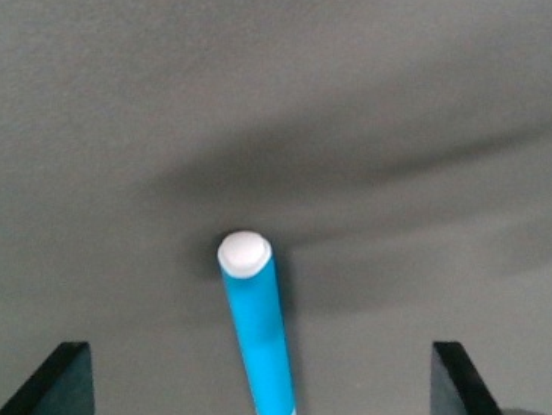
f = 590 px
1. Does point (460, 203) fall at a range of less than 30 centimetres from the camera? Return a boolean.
true
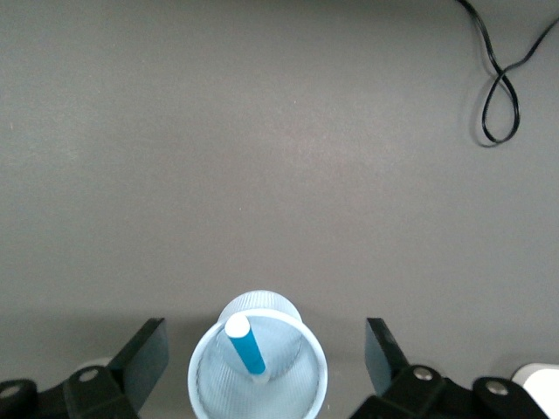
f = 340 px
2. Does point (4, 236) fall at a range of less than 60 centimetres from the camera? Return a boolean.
true
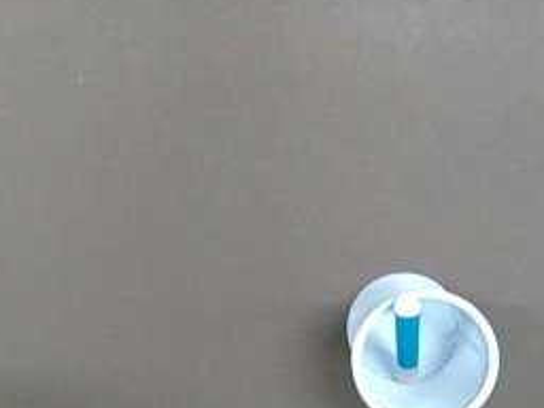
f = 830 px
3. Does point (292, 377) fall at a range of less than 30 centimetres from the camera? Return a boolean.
false
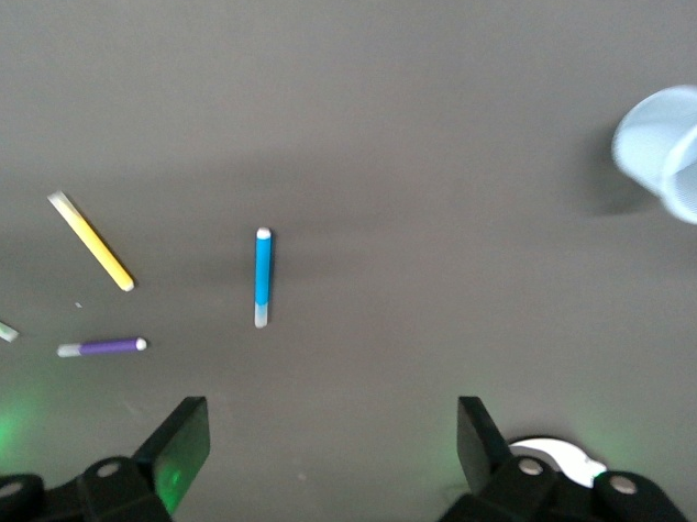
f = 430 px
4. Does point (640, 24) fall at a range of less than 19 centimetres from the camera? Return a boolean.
false
